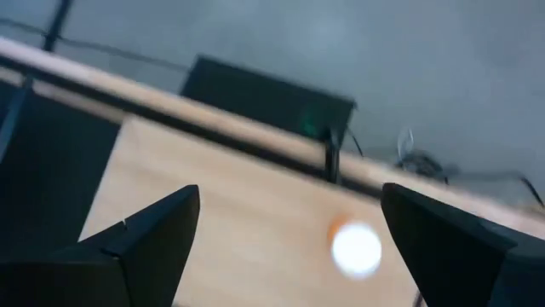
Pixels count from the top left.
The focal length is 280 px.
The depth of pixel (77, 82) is 400 mm.
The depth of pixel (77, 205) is 400 mm.
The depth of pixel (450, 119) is 1159 mm.
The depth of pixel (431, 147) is 1155 mm.
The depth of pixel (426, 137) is 1160 mm.
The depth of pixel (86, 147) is 405 mm.
